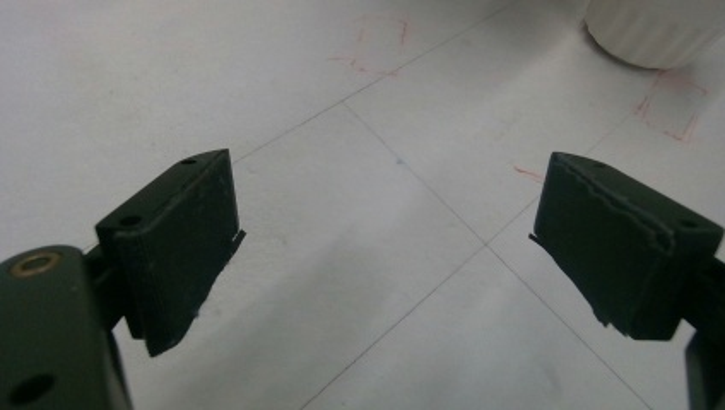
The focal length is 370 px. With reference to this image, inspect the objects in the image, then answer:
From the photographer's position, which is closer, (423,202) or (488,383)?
(488,383)

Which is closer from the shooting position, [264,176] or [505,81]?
[264,176]

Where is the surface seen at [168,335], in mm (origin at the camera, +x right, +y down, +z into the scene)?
(-37, 25, 70)

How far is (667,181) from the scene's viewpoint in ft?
0.541

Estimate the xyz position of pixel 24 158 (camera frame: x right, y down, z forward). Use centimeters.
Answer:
(-13.7, -1.9, 14.9)

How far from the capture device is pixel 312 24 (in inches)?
7.86

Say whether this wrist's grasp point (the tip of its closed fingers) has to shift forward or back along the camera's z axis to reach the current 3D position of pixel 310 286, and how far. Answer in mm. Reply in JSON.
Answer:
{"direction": "forward", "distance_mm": 26}

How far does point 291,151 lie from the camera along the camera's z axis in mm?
160

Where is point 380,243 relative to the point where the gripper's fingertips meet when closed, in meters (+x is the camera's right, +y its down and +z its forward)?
(0.002, 0.019, 0.035)

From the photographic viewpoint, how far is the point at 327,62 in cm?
18.7

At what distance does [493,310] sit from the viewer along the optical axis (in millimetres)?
134

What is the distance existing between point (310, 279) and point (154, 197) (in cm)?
7.2

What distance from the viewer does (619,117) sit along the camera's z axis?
182 millimetres

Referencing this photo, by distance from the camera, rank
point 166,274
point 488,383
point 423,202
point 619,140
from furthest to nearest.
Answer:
point 619,140
point 423,202
point 488,383
point 166,274

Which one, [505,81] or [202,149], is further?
[505,81]

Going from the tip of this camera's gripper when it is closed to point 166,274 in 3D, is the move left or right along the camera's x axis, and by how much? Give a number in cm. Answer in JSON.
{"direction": "left", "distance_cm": 4.1}

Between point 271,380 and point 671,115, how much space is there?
0.720 ft

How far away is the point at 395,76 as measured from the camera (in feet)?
0.609

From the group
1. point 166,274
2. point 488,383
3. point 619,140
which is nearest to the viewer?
point 166,274

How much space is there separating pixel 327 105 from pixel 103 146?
0.097 metres

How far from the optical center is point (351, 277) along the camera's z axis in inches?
5.36

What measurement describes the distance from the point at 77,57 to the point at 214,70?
66mm

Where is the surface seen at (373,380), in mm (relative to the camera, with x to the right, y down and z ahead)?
(4, 57, 120)

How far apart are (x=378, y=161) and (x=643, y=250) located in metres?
0.108

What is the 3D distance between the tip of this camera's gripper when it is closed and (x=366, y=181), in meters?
0.048

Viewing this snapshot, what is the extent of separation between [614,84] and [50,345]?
0.239 m

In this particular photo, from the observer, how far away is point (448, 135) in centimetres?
17.0
